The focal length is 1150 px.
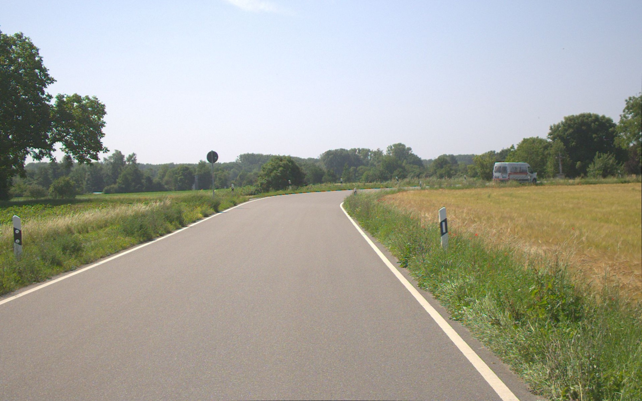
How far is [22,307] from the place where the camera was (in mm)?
14449

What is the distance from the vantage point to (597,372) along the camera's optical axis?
7.41 metres

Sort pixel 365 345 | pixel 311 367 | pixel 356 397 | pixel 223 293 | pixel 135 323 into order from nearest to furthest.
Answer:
pixel 356 397 < pixel 311 367 < pixel 365 345 < pixel 135 323 < pixel 223 293

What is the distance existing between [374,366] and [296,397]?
63.4 inches

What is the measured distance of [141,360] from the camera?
9.78 m

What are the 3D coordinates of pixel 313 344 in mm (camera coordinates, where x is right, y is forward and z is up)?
(-48, 10819, -1385)

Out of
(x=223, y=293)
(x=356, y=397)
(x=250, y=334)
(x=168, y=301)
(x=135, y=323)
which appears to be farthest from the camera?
(x=223, y=293)

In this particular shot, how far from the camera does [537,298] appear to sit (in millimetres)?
10467

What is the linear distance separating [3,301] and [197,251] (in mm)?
9482

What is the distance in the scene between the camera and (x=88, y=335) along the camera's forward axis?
38.2 ft

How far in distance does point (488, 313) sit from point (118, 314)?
14.4ft

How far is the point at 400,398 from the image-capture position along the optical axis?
26.6 ft

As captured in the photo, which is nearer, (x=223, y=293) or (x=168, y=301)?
(x=168, y=301)

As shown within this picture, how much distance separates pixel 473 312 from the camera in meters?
12.4

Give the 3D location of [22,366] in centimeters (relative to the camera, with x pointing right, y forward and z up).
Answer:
(-251, 970, -143)

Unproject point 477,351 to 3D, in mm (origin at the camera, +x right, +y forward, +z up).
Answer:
(1438, 10363, -1391)

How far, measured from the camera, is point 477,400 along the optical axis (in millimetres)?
8077

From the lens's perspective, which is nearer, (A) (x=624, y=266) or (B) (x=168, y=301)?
(B) (x=168, y=301)

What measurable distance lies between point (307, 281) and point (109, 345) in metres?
6.90

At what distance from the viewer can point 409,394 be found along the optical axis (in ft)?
27.0

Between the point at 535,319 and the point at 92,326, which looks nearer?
the point at 535,319

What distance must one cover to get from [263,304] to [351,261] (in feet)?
24.1

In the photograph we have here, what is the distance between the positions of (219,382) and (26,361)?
2267 mm
